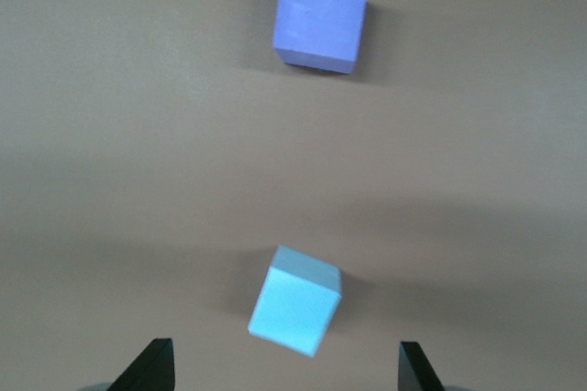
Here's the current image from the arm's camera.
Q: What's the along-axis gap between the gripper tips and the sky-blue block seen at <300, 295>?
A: 142mm
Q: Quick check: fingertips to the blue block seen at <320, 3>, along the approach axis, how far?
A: 123mm
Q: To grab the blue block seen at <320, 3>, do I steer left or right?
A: right
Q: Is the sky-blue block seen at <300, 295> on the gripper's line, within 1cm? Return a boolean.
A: false
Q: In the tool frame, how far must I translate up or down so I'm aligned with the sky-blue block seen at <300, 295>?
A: 25mm down
